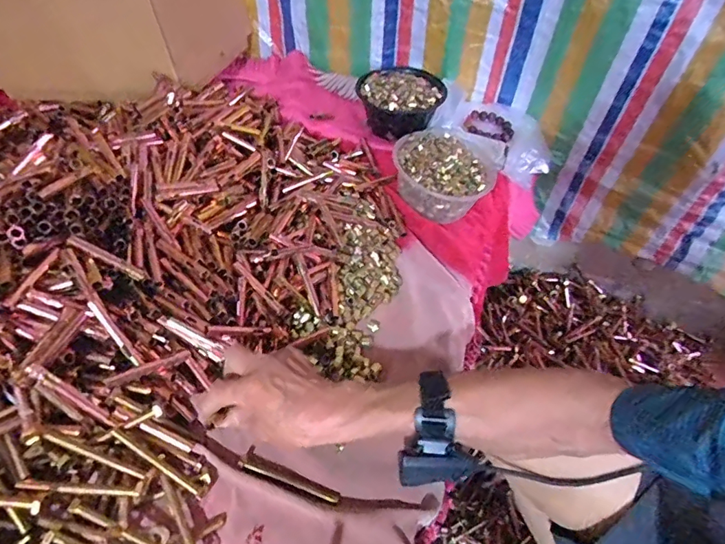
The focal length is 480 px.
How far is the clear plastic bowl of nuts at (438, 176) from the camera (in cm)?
76.7
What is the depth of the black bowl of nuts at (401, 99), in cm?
89.2
